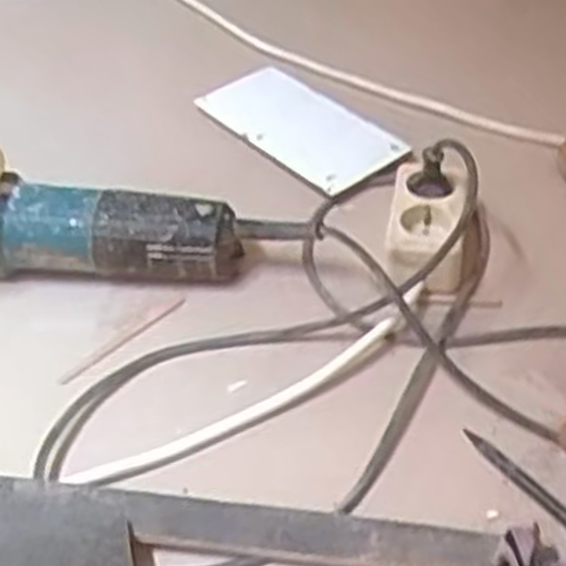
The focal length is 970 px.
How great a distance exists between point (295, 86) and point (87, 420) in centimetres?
41.5

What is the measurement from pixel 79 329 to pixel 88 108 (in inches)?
17.47

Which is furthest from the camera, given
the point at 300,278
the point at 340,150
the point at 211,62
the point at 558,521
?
the point at 211,62

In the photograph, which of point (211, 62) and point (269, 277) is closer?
point (269, 277)

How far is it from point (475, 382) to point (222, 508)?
194 millimetres

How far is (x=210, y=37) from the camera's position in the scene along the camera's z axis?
1041 mm

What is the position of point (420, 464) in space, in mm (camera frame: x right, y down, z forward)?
(85, 112, 603)

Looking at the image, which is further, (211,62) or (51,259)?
(211,62)

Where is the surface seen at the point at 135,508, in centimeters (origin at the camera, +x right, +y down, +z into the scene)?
(-8.5, 13.0, 57.3)

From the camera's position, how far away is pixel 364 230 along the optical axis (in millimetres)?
796

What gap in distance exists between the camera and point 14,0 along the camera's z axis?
106.3cm

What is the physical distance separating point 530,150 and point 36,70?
22.42 inches

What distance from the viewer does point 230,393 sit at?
65.9 cm

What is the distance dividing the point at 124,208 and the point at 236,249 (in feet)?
0.283

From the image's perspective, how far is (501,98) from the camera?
1186 mm

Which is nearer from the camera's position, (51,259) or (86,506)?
(86,506)

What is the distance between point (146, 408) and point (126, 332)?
66mm

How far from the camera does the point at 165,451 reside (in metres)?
0.615

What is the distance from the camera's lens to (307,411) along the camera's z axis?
0.654 meters

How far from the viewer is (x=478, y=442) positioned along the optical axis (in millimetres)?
611

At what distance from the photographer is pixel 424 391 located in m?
0.639

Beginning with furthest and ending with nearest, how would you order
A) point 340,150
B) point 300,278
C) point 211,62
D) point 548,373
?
point 211,62, point 340,150, point 300,278, point 548,373

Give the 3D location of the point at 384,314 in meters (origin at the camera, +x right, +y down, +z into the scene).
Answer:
(0.071, 0.022, 0.672)
